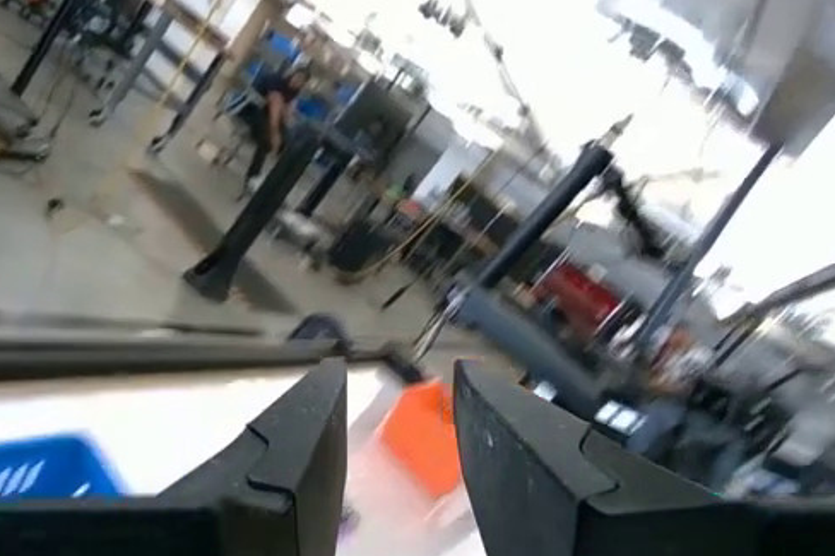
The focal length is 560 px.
Operator: left or right of the jaws: the blue basket at column 48, row 467
Robot: left
Operator: Estimate how much forward motion is left before the fingertips draw level with the blue basket at column 48, row 467. Answer in cm. Leave out the unit.
Robot: 9.8
